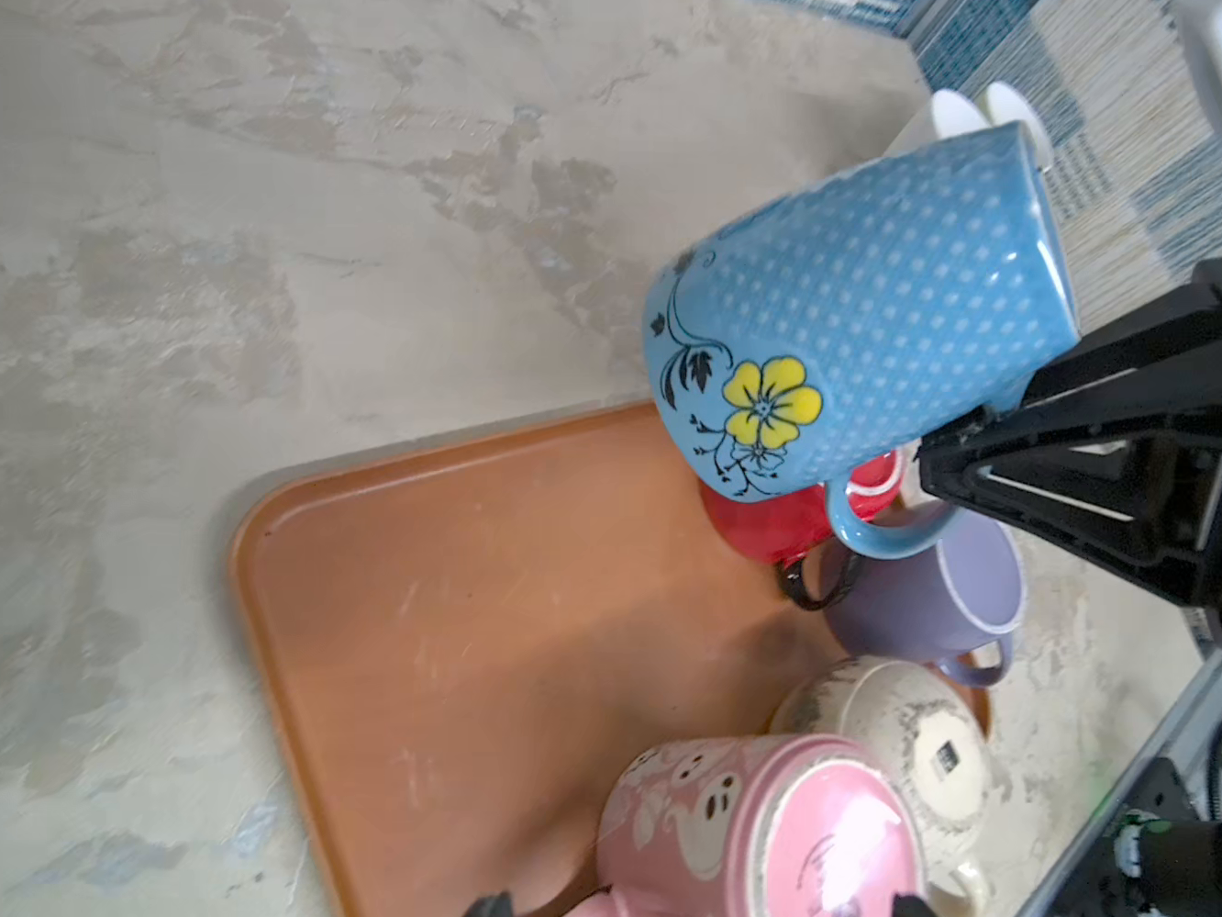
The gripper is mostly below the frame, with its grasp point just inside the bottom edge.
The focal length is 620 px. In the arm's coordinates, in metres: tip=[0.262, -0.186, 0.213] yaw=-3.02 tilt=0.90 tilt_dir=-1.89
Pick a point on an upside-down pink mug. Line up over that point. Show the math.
Upside-down pink mug: pixel (772, 866)
Going straight down, the gripper lands at: (472, 791)
Error right in the picture ≈ 0.073 m
Error up in the picture ≈ -0.017 m
Picture right, in the arm's axes = (cos(yaw), sin(yaw)) = (cos(-3.02), sin(-3.02)) = (-0.993, -0.121)
Picture up, in the arm's axes = (-sin(yaw), cos(yaw)) = (0.121, -0.993)
Move = error right × picture right + error up × picture up = 0.073 × (-0.993, -0.121) + (-0.017) × (0.121, -0.993) = (-0.075, 0.008) m
Goal = tip + move = (0.262, -0.186) + (-0.075, 0.008) = (0.187, -0.178) m
Distance to move = √((-0.075)² + 0.008²) = 0.075 m
Lined up before the move (within 0.02 m)? 0.075 ≥ 0.02, so no
